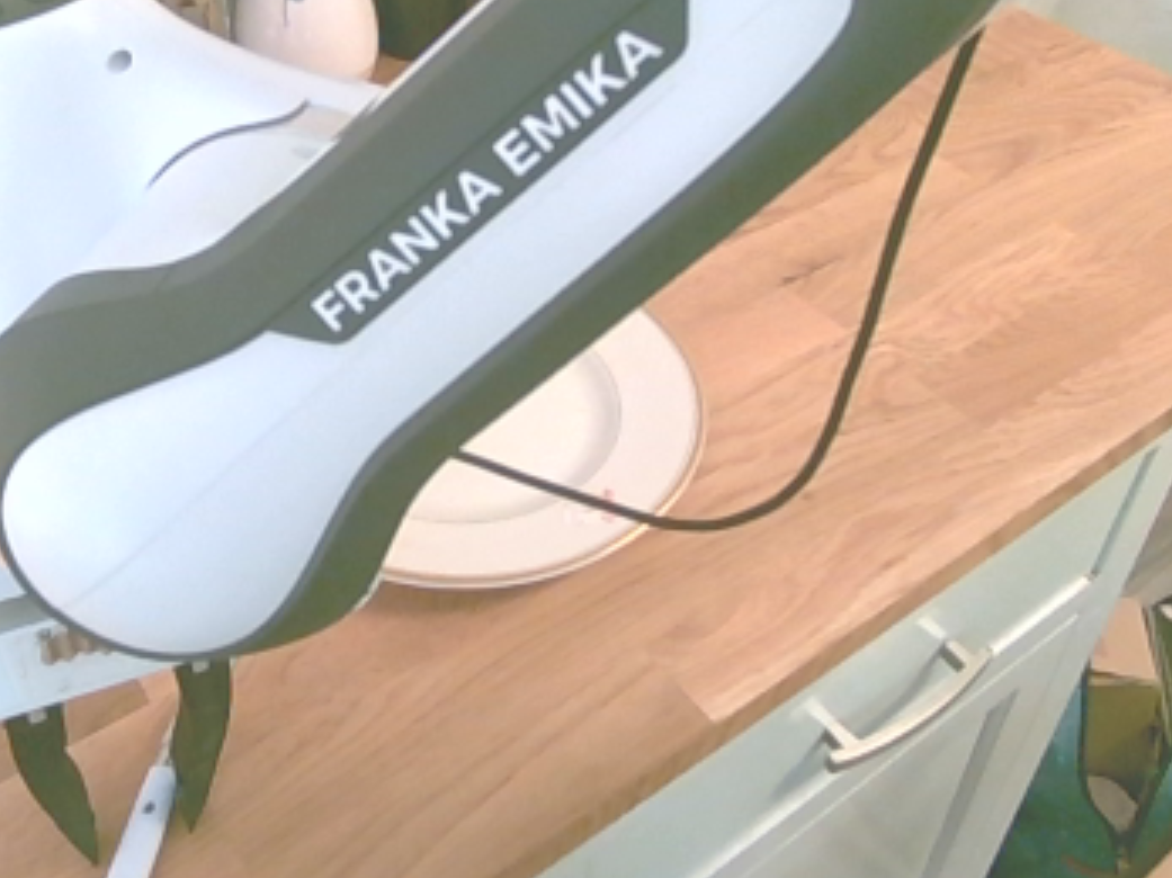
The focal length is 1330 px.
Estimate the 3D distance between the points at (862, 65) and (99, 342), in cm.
15.3
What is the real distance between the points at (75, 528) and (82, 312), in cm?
4.4
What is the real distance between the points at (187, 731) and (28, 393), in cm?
27.4
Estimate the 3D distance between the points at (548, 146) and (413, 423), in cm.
6.2
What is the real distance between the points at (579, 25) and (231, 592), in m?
0.136
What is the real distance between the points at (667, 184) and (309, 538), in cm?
10.3
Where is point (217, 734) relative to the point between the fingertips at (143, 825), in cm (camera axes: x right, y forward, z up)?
3.3, -2.3, 4.5
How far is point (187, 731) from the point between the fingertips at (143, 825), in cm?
6.1
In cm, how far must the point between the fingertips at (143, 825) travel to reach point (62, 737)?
7.6
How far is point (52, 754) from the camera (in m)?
0.480
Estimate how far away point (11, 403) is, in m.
0.275
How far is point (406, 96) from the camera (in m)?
0.241
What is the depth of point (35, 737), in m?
0.473
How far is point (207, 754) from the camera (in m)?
0.509
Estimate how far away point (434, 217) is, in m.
0.241
